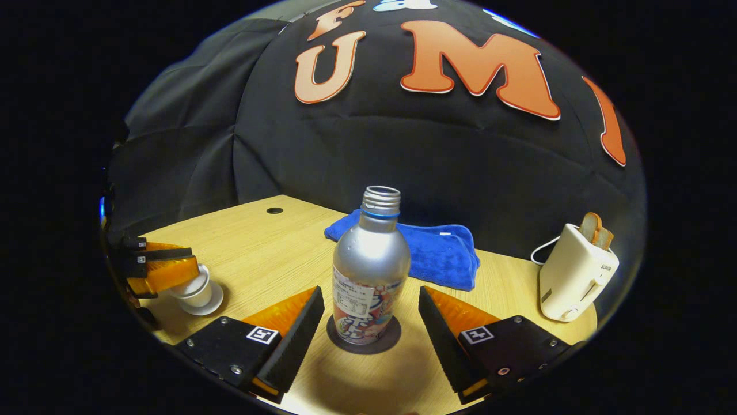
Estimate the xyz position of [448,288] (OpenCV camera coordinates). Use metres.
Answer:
(0.131, 0.146, 0.272)

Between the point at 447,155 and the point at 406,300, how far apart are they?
30.7 cm

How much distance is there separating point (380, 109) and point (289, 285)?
42.1 centimetres

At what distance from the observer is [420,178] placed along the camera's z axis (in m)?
0.38

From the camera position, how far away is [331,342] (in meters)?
0.16

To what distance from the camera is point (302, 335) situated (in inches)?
3.26

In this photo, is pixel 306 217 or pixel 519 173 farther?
pixel 306 217

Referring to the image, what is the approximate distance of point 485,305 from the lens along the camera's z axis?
0.22 meters

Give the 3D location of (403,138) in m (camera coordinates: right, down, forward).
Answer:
(0.068, -0.176, 0.359)

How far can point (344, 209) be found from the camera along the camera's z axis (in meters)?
0.54

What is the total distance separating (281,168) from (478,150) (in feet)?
1.97

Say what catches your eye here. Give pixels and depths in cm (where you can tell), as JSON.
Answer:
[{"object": "white toaster", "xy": [576, 276]}, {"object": "dark round coaster", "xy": [390, 336], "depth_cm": 17.1}, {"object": "teacup", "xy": [196, 294]}, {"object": "folded blue towel", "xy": [426, 248], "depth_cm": 35.1}, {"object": "silver water bottle", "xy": [371, 271]}]

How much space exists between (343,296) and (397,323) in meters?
0.12

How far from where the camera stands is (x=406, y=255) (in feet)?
0.39

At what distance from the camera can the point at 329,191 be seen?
529 mm

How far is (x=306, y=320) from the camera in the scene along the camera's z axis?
0.10 metres

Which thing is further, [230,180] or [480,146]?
[230,180]

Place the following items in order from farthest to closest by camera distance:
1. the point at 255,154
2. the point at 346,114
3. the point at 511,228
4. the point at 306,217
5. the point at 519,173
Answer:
the point at 255,154, the point at 306,217, the point at 346,114, the point at 511,228, the point at 519,173
